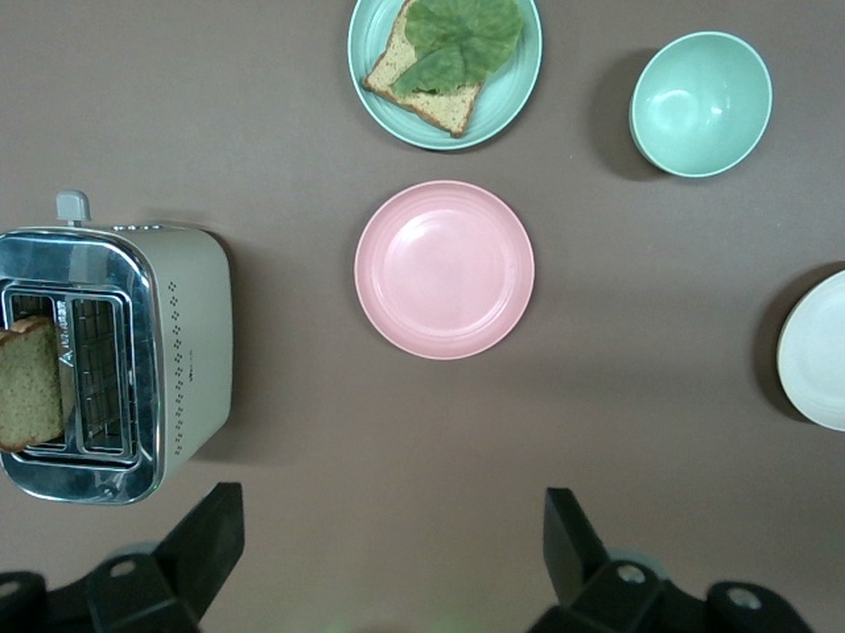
Input: Determine the left-right offset of the pink plate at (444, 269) from the fingertips. In mm, please. Positive means right.
Output: +30
Input: How far ahead along the tool axis is the pink plate from the TCP? In mm, please.
Output: 435
Input: What is the vertical displacement of the pink plate from the gripper axis in the gripper's own frame? In mm, please. Count down as positive.
Output: -85
